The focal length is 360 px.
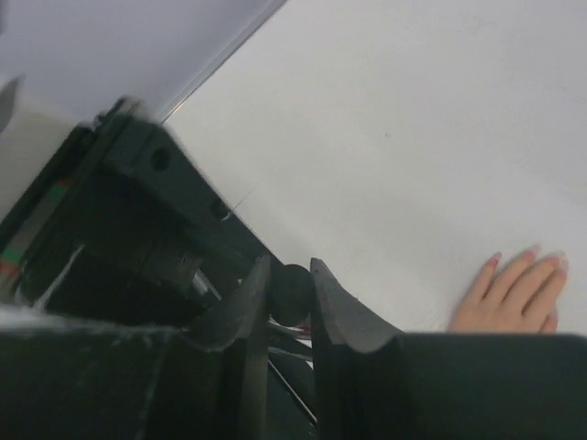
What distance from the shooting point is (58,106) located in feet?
1.717

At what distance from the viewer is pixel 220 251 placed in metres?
0.146

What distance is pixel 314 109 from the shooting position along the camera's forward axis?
0.506 metres

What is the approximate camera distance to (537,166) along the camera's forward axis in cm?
40.5

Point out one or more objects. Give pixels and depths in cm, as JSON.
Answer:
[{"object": "round black cap", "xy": [292, 291], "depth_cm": 12.8}, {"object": "nails", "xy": [495, 259], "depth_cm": 38.7}]

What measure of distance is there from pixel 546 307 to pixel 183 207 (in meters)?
0.370

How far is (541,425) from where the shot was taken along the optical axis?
0.094 feet

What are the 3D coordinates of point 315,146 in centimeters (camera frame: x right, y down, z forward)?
(2.9, -10.7, 48.9)

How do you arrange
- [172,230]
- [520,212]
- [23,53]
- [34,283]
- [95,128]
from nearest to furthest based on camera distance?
[34,283] < [95,128] < [172,230] < [520,212] < [23,53]

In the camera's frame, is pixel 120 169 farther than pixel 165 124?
No

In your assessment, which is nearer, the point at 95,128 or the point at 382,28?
the point at 95,128

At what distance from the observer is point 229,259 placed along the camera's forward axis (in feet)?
0.488

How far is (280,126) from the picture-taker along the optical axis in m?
0.514

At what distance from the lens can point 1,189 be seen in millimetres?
102

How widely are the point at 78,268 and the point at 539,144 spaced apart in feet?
1.560

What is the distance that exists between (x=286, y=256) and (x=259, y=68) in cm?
30.3

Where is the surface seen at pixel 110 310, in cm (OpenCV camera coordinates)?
(-5.9, 2.7, 11.3)

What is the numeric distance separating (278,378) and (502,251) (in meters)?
0.291
